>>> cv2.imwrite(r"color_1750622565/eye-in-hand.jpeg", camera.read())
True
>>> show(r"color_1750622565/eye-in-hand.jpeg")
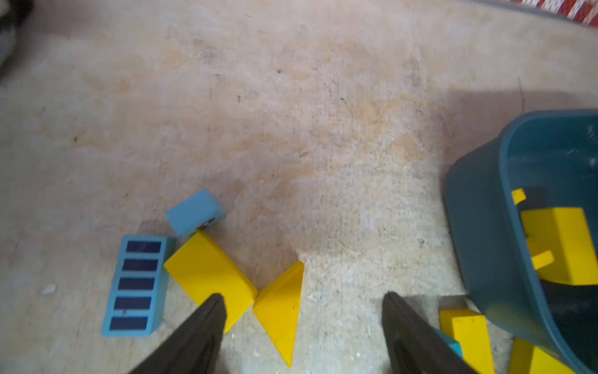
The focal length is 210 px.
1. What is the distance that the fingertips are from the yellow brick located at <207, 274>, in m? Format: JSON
{"answer_m": 0.082}
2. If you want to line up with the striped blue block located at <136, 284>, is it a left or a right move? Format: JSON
{"answer": "left"}
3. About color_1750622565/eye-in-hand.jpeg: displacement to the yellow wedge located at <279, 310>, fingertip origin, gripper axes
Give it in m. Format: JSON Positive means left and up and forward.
{"left_m": 0.015, "up_m": -0.041, "forward_m": 0.024}
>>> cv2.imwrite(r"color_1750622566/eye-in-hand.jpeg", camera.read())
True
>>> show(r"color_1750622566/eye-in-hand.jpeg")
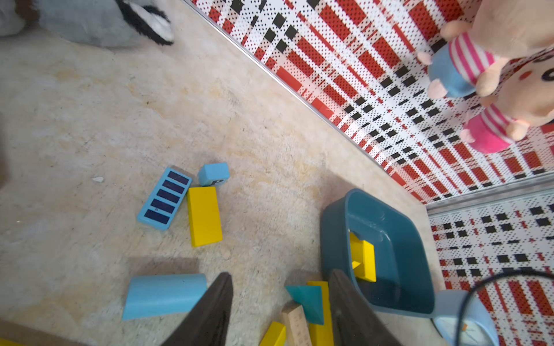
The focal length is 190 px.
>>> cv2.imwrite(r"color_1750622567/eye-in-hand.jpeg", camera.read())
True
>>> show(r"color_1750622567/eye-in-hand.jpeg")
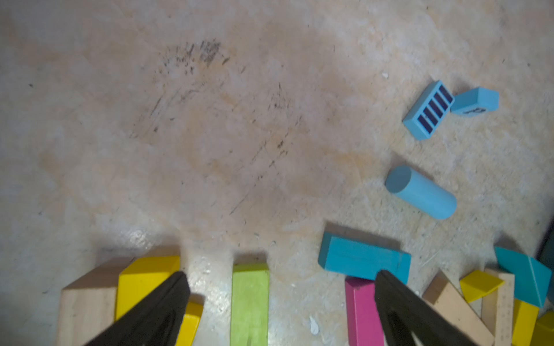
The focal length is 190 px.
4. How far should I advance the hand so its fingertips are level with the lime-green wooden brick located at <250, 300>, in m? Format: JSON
{"answer_m": 0.032}
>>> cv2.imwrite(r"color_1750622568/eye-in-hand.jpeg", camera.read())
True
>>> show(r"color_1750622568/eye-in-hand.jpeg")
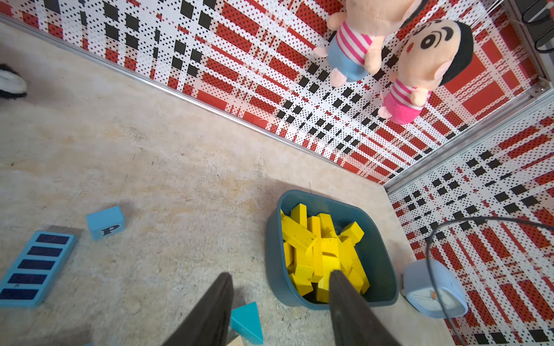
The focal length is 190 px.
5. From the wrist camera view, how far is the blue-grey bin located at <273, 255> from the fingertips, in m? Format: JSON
{"answer_m": 0.190}
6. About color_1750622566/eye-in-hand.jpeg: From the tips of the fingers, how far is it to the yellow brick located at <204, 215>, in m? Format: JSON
{"answer_m": 0.150}
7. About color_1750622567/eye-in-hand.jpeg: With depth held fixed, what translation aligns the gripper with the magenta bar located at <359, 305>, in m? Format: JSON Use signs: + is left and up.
{"left_m": -0.072, "up_m": -0.092}
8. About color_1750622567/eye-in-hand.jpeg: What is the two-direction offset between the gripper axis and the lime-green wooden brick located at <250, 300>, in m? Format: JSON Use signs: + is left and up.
{"left_m": 0.023, "up_m": -0.067}
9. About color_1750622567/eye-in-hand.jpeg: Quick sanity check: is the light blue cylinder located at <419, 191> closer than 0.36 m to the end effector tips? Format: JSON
{"answer": true}
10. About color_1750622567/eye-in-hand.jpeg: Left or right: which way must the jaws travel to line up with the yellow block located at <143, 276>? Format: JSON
{"answer": "left"}
